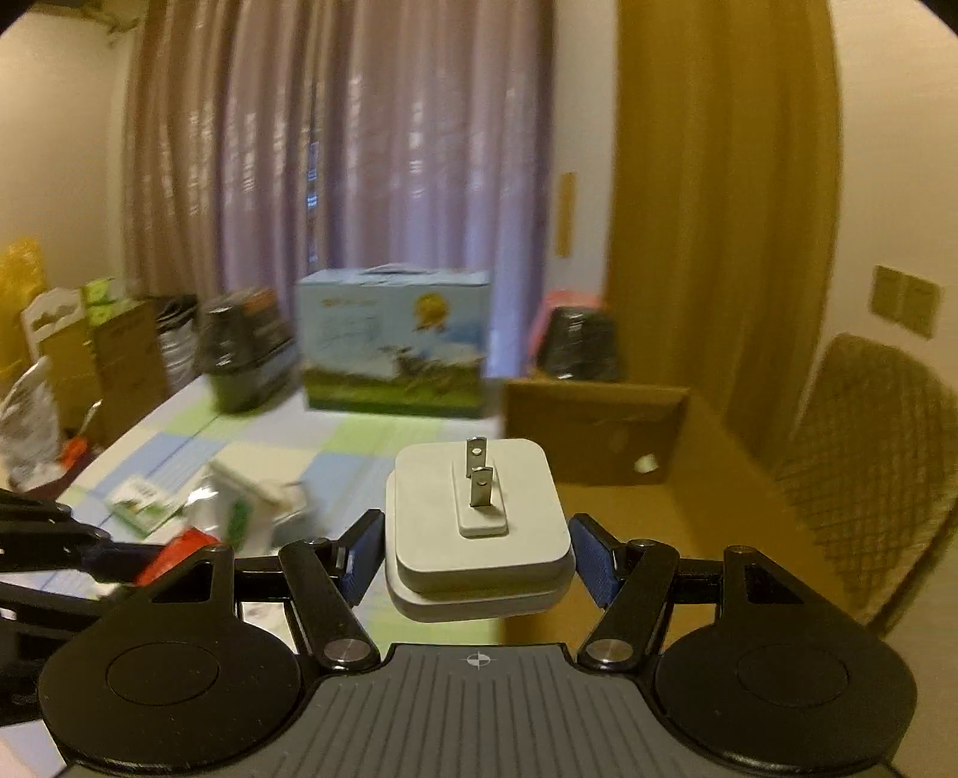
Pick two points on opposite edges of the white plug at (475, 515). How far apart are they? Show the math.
Real size: about 5.2 cm
Opposite edges: (468, 441), (485, 617)
Apparent size = sqrt((485 - 468)^2 + (617 - 441)^2) = 177 px
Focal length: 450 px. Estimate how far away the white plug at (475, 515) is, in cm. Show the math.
Distance = focal length * real size / apparent size = 450 * 5.2 / 177 = 13.2 cm
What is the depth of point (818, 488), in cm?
63.8
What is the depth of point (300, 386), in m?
0.74
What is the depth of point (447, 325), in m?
0.59
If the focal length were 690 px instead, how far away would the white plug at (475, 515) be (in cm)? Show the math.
Distance = focal length * real size / apparent size = 690 * 5.2 / 177 = 20.3 cm
